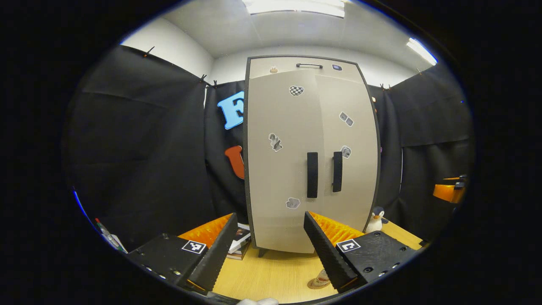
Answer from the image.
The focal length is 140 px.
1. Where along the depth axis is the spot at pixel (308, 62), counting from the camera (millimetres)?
423 millimetres
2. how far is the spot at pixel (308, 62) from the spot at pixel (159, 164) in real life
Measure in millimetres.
969 millimetres
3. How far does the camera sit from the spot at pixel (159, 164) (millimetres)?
594 millimetres
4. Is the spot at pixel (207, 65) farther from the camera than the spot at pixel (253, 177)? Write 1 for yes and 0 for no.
1
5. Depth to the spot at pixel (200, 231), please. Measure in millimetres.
89 millimetres
